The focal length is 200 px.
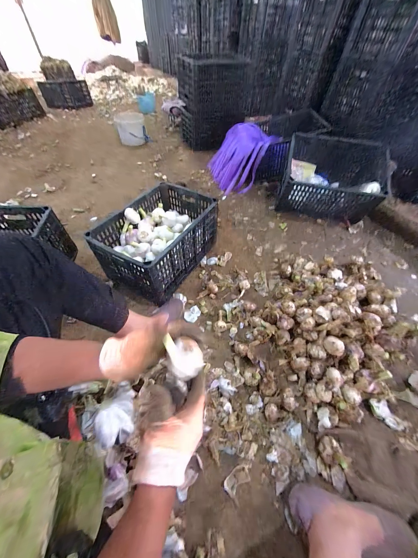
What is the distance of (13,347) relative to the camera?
261 millimetres

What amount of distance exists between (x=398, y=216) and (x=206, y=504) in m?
1.368

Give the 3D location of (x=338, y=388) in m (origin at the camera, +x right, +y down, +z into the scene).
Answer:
(0.339, 0.286, 0.525)

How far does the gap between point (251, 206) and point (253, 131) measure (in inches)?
17.58

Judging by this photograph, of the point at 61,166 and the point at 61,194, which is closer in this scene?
the point at 61,194

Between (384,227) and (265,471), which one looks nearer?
(265,471)

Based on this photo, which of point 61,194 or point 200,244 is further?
point 61,194

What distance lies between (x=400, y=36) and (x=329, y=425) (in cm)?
157.4

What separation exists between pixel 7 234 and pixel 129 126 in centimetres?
139.7

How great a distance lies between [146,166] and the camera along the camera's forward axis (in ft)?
4.940

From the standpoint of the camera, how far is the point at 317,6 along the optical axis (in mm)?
1045

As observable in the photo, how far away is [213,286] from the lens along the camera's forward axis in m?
0.787

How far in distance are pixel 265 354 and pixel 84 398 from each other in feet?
1.809

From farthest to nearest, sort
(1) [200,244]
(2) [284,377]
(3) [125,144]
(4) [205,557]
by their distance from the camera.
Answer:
1. (3) [125,144]
2. (1) [200,244]
3. (2) [284,377]
4. (4) [205,557]

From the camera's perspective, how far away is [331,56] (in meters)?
1.149

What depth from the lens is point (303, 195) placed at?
0.993 metres

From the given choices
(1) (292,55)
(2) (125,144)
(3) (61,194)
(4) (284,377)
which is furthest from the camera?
(2) (125,144)

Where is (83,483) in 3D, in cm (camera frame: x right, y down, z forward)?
(-18.2, 29.4, 28.9)

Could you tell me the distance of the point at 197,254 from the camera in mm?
878

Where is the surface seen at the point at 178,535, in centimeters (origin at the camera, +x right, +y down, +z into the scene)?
(-6.5, 53.7, 42.1)

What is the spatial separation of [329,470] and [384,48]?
5.534 ft

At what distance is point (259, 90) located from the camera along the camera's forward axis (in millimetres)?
1659

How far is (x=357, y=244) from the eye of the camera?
0.997 metres
